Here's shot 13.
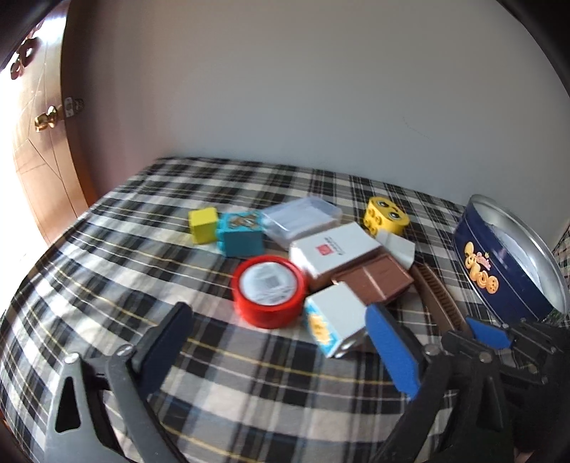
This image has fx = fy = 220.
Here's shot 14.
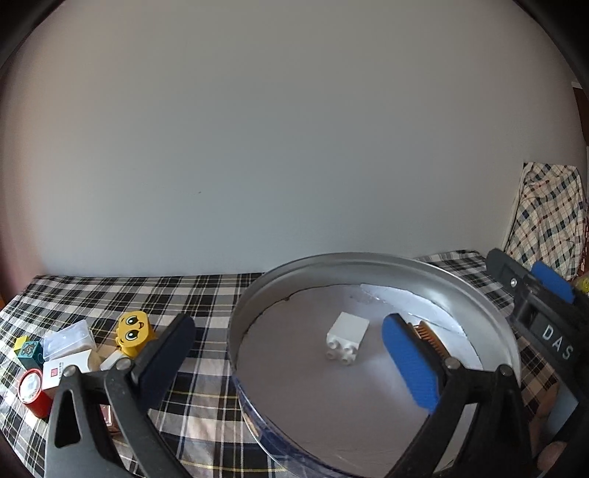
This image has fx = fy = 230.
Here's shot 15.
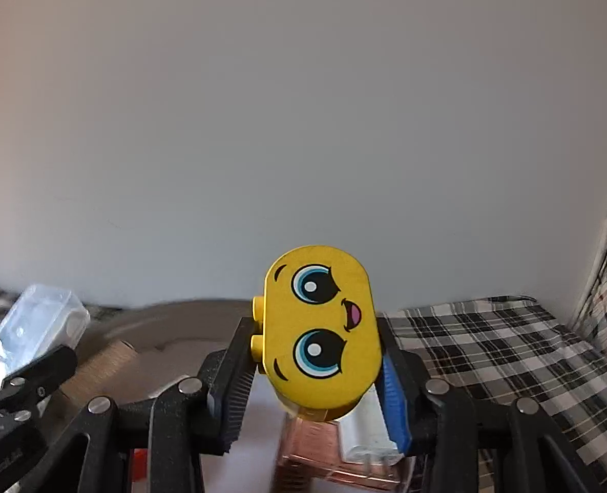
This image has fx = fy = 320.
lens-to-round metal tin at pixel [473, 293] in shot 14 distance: 18.5 cm
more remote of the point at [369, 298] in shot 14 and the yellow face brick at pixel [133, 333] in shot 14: the point at [369, 298] in shot 14
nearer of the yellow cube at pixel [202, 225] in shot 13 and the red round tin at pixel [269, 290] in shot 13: the red round tin
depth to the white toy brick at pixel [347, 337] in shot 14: 18.6 cm
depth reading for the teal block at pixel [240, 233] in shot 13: 19.5 cm
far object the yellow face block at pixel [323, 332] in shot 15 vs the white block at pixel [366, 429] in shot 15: the white block
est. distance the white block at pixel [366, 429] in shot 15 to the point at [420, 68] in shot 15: 36.6 cm
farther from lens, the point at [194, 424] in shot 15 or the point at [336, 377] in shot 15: the point at [336, 377] in shot 15
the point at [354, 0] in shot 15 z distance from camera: 28.1 cm
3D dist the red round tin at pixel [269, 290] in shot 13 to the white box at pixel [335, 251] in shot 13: 6.8 cm
